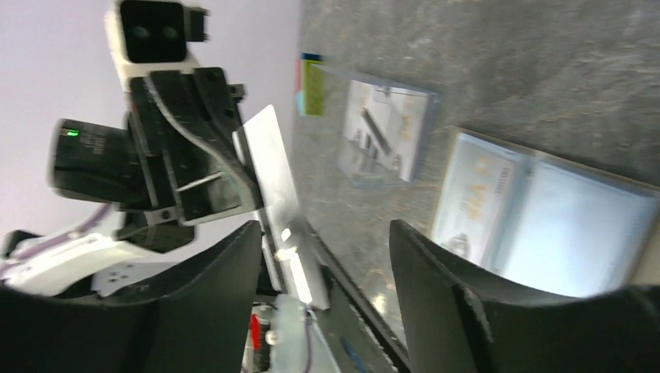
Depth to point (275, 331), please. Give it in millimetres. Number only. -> 961
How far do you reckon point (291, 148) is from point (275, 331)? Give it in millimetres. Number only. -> 538
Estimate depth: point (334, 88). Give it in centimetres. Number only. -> 53.3
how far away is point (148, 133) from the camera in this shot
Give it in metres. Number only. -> 0.212
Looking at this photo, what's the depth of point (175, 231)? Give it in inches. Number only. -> 13.1
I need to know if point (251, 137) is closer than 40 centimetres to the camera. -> Yes.
